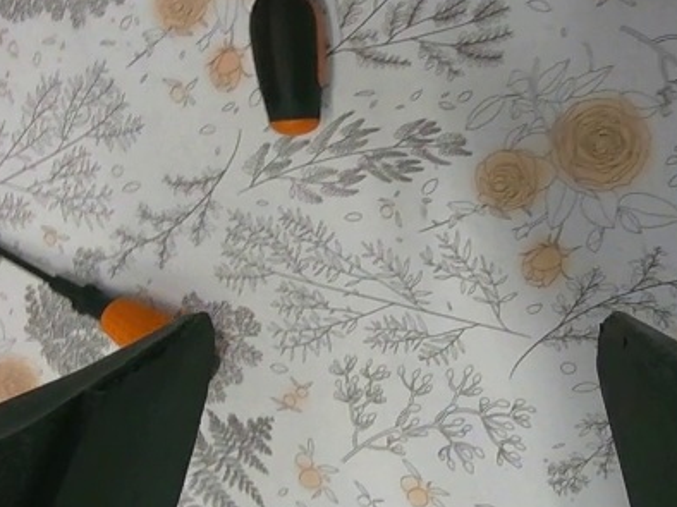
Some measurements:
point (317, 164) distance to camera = 12.4 in.
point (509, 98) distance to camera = 10.9 in.
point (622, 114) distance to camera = 10.2 in.
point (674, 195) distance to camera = 10.2 in.
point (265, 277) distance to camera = 13.3 in.
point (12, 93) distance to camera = 14.7 in.
